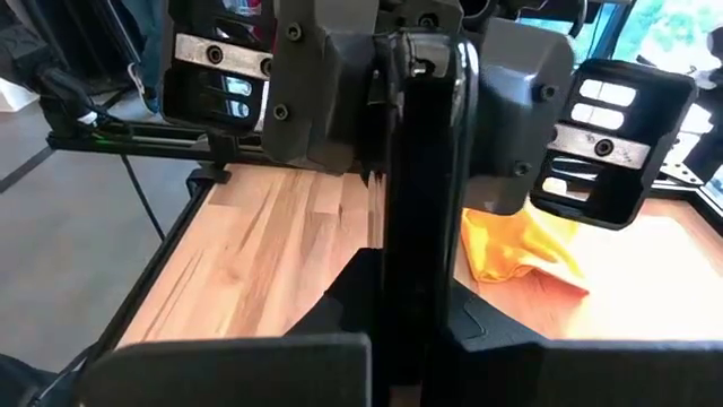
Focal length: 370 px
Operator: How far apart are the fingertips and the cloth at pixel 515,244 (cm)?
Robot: 37.5
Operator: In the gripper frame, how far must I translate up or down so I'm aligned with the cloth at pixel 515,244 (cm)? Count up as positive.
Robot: -14.5
